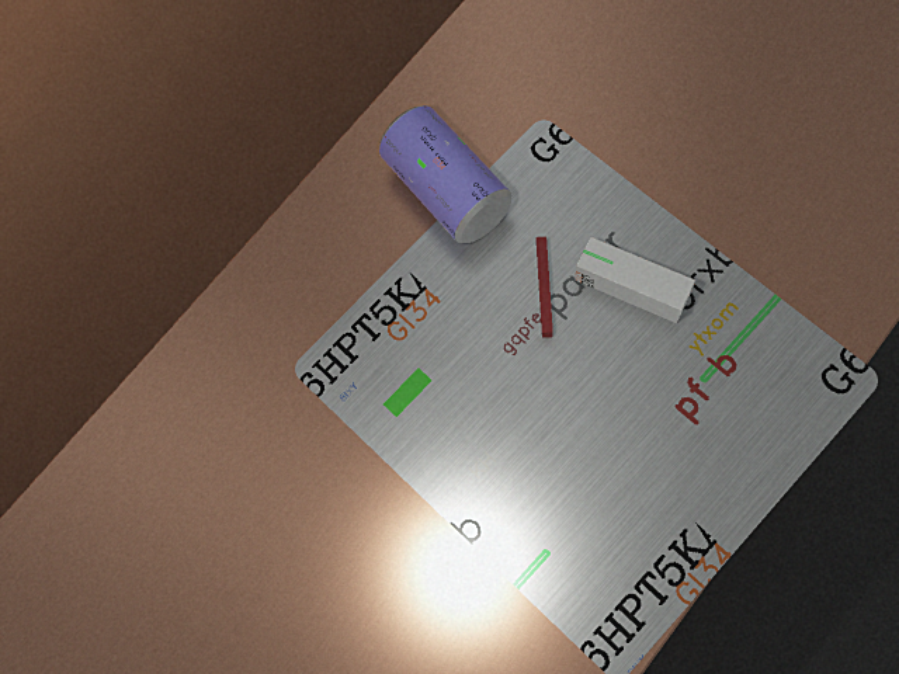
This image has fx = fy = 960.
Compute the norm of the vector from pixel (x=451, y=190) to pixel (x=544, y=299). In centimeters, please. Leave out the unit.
12.8

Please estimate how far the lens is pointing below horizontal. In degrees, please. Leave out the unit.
72

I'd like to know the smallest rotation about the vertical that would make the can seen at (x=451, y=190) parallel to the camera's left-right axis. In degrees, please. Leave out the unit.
51

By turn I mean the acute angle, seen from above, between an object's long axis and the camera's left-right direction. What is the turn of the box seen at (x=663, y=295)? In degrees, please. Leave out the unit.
27

